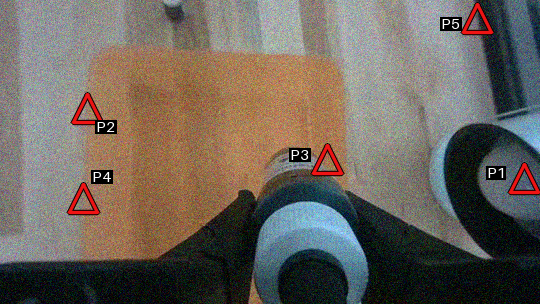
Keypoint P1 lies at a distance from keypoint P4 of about 13.2 inches.
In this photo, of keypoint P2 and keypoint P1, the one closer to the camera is keypoint P1.
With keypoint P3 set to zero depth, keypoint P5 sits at 2.0 inches.
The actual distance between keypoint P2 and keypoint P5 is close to 17.0 inches.
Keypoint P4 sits 9.0 inches from the camera.
